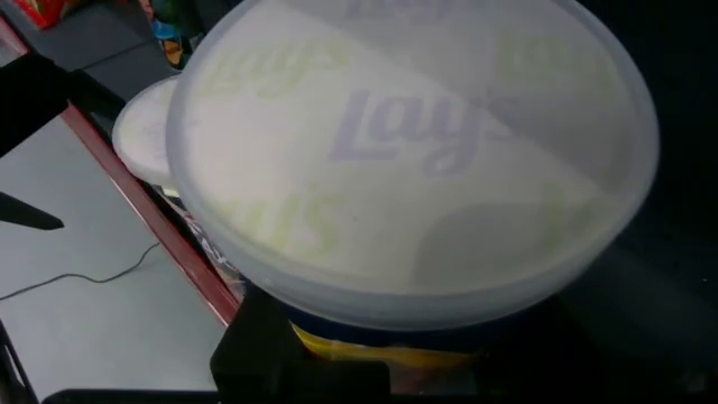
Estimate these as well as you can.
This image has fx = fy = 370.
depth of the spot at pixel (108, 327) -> I'd say 1.198 metres.
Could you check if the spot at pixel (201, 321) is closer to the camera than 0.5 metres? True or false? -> false
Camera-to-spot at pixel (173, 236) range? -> It's about 0.367 metres away.
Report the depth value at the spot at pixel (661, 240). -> It's roughly 0.321 metres from the lens.
